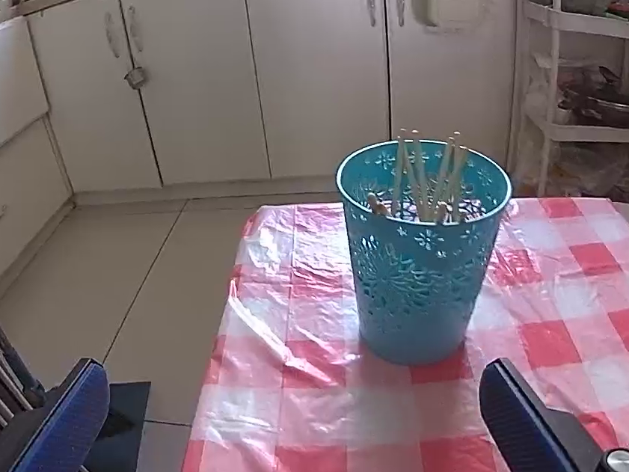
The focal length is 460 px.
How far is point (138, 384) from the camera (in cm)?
89.4
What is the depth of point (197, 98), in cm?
129.3
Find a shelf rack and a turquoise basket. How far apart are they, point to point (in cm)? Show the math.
Shelf rack: at (546, 15), depth ≈ 86.1 cm
Turquoise basket: at (416, 275), depth ≈ 30.9 cm
Difference across the image ≈ 73.4 cm
Depth difference = 86.1 − 30.9 = 55.2 cm
Distance = √(difference across the image² + depth difference²) = √(73.4² + 55.2²) = 91.8 cm
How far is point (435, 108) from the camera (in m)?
1.23
